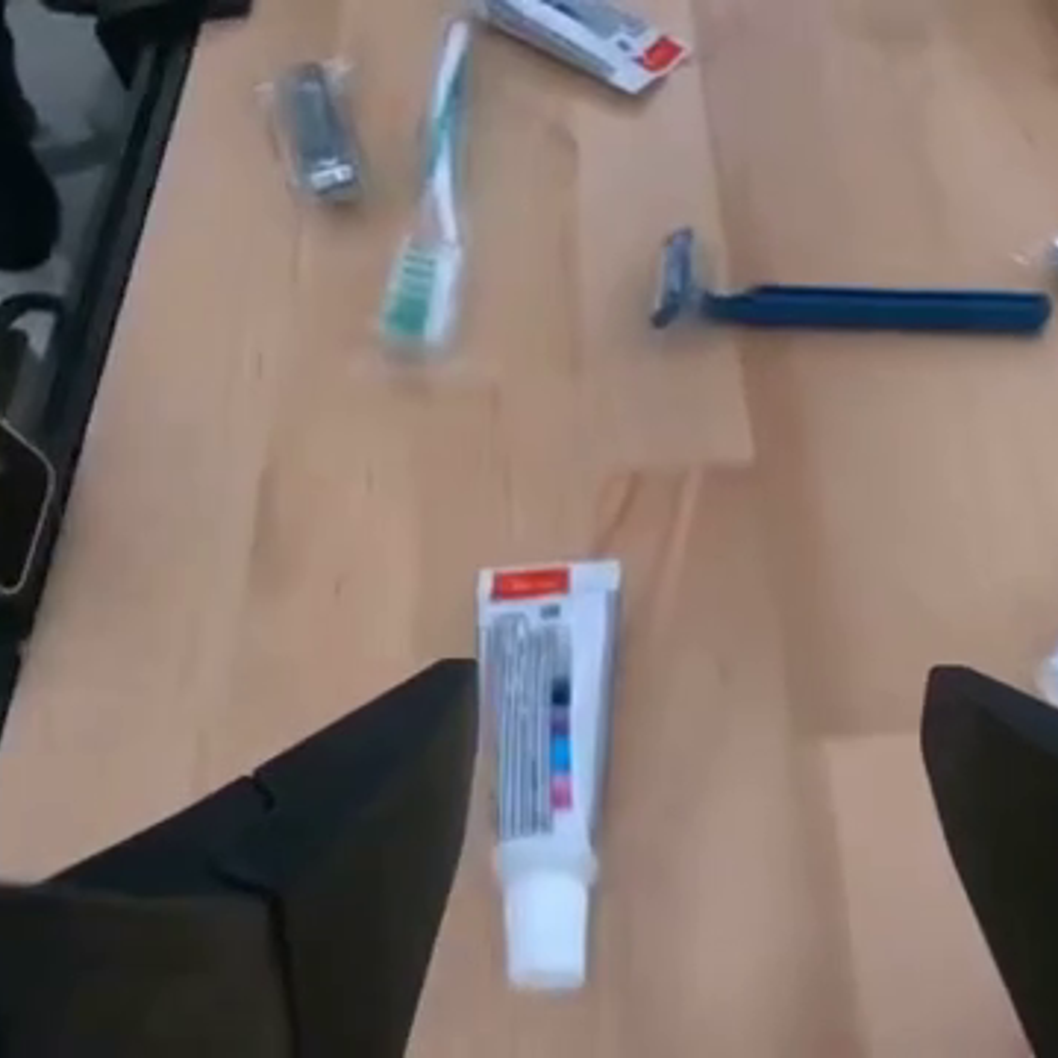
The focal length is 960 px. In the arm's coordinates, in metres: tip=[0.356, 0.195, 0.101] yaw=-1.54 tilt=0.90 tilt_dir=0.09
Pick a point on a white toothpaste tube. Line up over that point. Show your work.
White toothpaste tube: at (551, 603)
Spot straight below the gripper: (721, 885)
Error right in the picture ≈ -0.038 m
Error up in the picture ≈ 0.065 m
Picture right, in the arm's axes = (cos(yaw), sin(yaw)) = (cos(-1.54), sin(-1.54)) = (0.031, -1.000)
Picture up, in the arm's axes = (-sin(yaw), cos(yaw)) = (1.000, 0.031)
Move = error right · picture right + error up · picture up = -0.038 · (0.031, -1.000) + 0.065 · (1.000, 0.031) = (0.064, 0.040) m
Goal = tip + move = (0.356, 0.195) + (0.064, 0.040) = (0.420, 0.235) m
Length of the move = √(0.064² + 0.040²) = 0.075 m
Lined up before moving (within 0.02 m)? 0.075 ≥ 0.02, so no
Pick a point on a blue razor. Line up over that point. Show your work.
Blue razor: at (765, 307)
Spot straight below the gripper: (721, 885)
Error right in the picture ≈ 0.022 m
Error up in the picture ≈ 0.159 m
Picture right, in the arm's axes = (cos(yaw), sin(yaw)) = (cos(-1.54), sin(-1.54)) = (0.031, -1.000)
Picture up, in the arm's axes = (-sin(yaw), cos(yaw)) = (1.000, 0.031)
Move = error right · picture right + error up · picture up = 0.022 · (0.031, -1.000) + 0.159 · (1.000, 0.031) = (0.160, -0.017) m
Goal = tip + move = (0.356, 0.195) + (0.160, -0.017) = (0.516, 0.178) m
Length of the move = √(0.160² + (-0.017)²) = 0.161 m
Lined up before moving (within 0.02 m)? 0.161 ≥ 0.02, so no
